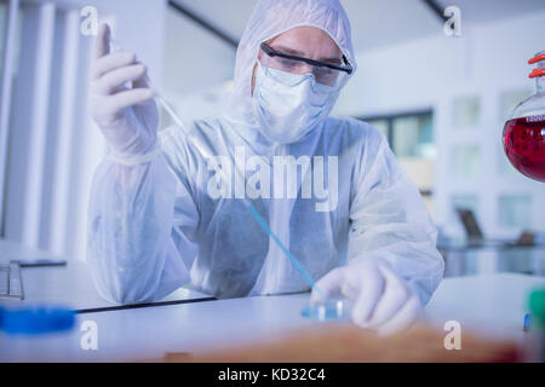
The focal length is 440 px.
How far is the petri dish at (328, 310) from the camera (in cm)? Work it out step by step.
Endpoints: (300, 311), (349, 309)
True size ≈ 6.6 cm
Size in pixels = √((349 - 300)² + (311 - 309)²) = 49 px
Depth = focal length · true size / size in pixels = 440 · 6.6 / 49 = 59.3 cm
